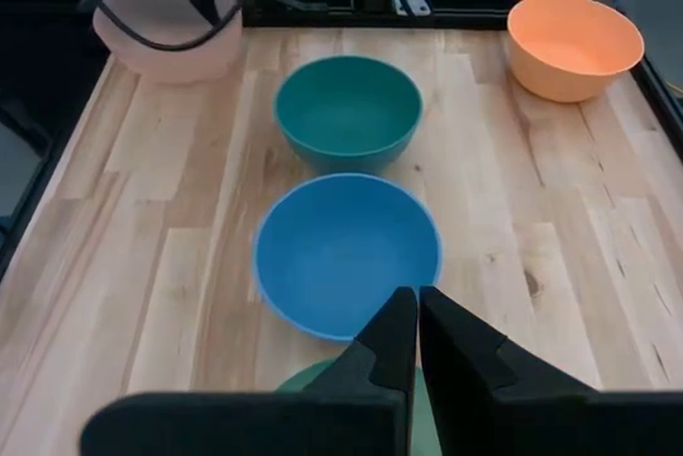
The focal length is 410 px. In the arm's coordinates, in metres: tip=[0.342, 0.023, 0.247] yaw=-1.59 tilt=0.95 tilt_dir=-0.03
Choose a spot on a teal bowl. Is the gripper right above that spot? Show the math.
Teal bowl: pixel (349, 107)
Where the gripper would land: (382, 437)
Gap right in the picture ~ -0.036 m
Gap up in the picture ~ 0.343 m
Picture right, in the arm's axes = (cos(yaw), sin(yaw)) = (cos(-1.59), sin(-1.59)) = (-0.019, -1.000)
Picture up, in the arm's axes = (-sin(yaw), cos(yaw)) = (1.000, -0.019)
Move = gap right * picture right + gap up * picture up = -0.036 * (-0.019, -1.000) + 0.343 * (1.000, -0.019) = (0.344, 0.029) m
Target = tip + move = (0.342, 0.023) + (0.344, 0.029) = (0.686, 0.052) m
Length of the move = sqrt(0.344**2 + 0.029**2) = 0.345 m
Lined up (within 0.02 m)? 0.345 >= 0.02, so no
